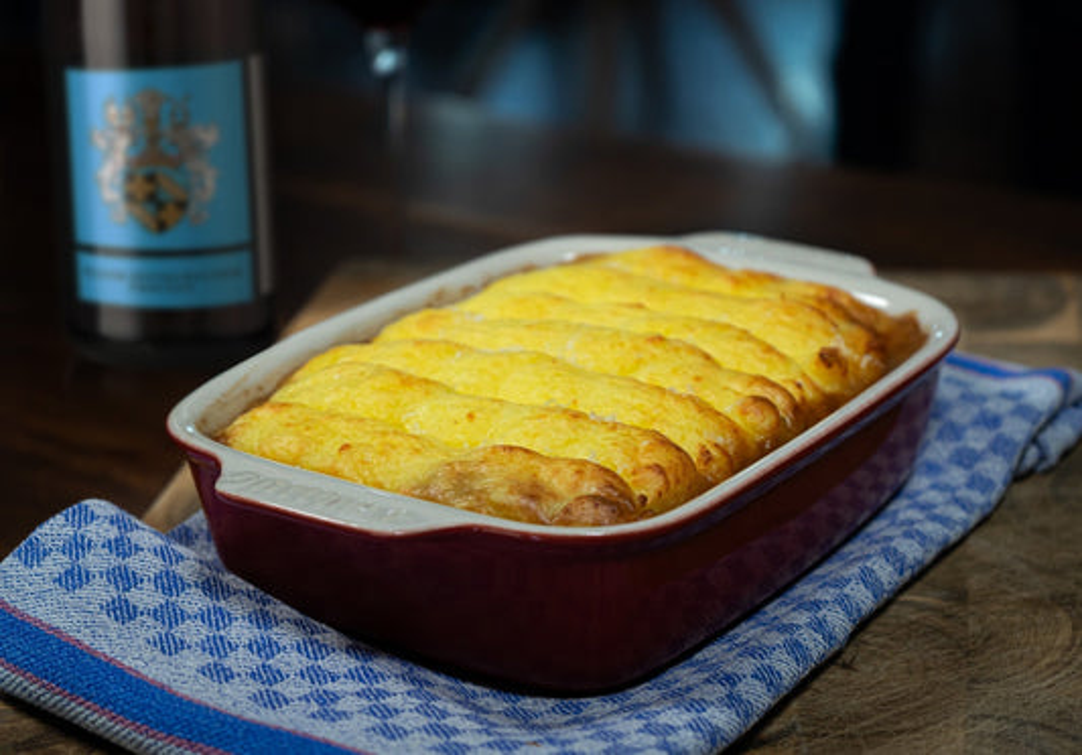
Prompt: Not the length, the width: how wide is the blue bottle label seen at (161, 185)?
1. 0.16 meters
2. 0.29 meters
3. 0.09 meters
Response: 3.

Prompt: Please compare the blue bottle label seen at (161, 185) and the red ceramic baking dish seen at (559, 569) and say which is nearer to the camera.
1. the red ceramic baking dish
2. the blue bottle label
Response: 1.

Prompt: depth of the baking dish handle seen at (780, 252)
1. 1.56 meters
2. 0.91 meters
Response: 2.

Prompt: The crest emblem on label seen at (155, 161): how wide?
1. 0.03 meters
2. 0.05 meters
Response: 2.

